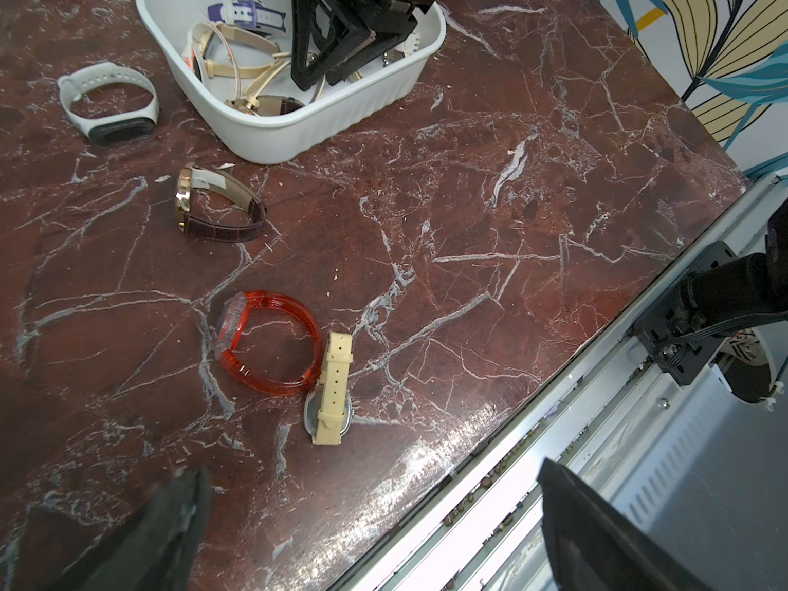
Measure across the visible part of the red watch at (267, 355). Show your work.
Real size ≈ 6.6 cm
Opposite edges: (261, 391), (278, 292)
Size in the image = √((278 − 261)² + (391 − 292)²) = 100 px
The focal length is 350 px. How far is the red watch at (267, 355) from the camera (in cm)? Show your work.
Depth = focal length × real size ÷ size in the image = 350 × 6.6 ÷ 100 = 23.1 cm
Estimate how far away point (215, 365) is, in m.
0.25
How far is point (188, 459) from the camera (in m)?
0.23
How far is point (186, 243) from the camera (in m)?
0.27
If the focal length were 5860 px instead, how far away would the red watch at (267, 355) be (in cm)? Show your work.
Depth = focal length × real size ÷ size in the image = 5860 × 6.6 ÷ 100 = 386.8 cm
